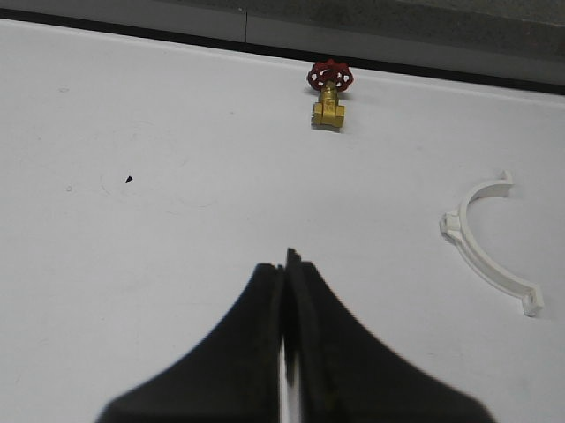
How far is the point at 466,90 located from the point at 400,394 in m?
0.554

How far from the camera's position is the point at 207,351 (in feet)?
0.250

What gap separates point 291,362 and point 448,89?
0.518m

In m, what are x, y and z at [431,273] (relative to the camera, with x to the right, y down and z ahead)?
(0.129, 0.071, 0.380)

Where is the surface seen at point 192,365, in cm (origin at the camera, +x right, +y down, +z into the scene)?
(-1.5, 2.8, 7.1)

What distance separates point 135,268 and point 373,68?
1.280 ft

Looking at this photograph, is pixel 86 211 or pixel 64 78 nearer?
pixel 86 211

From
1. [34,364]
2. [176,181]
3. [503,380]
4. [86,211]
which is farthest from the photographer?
[176,181]

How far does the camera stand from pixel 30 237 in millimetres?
361

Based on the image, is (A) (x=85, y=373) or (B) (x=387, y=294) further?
(B) (x=387, y=294)

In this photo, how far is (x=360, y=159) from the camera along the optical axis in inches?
18.09

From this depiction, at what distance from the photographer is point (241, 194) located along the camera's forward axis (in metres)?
0.413

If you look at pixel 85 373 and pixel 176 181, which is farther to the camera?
pixel 176 181

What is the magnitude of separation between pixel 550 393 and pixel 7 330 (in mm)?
401

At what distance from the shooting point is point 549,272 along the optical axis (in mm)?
393

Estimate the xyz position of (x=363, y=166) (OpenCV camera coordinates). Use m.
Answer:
(0.084, -0.027, 0.453)

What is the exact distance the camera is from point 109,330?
0.321 meters

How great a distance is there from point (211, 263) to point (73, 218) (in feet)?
0.418

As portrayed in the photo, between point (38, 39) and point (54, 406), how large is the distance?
43.0 centimetres

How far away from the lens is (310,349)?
0.078 m

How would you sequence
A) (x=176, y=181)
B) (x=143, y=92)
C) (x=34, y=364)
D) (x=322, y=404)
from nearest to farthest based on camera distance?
(x=322, y=404) → (x=34, y=364) → (x=176, y=181) → (x=143, y=92)

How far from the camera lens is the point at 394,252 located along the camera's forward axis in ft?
1.280

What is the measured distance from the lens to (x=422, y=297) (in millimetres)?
365
